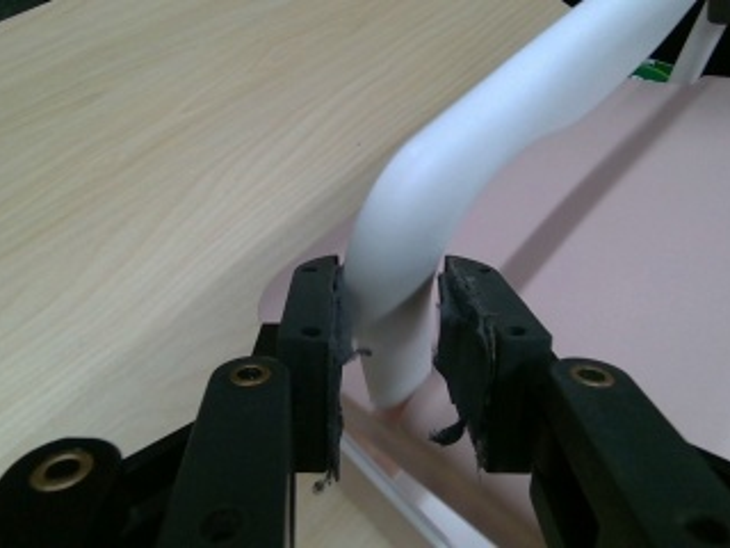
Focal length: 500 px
Distance of the bent white handle @ (404,215) from the lens, in cm?
approximately 9.1 centimeters
How far are the surface at (626,28) and the surface at (149,514) from each other, in cm?
approximately 13.2 centimeters
How far away from the viewer does the surface at (144,83) sit, in cm?
approximately 40.3 centimeters
In this photo, does the surface at (58,110) lie less than 20 centimeters from the point the shot was taken from?
no
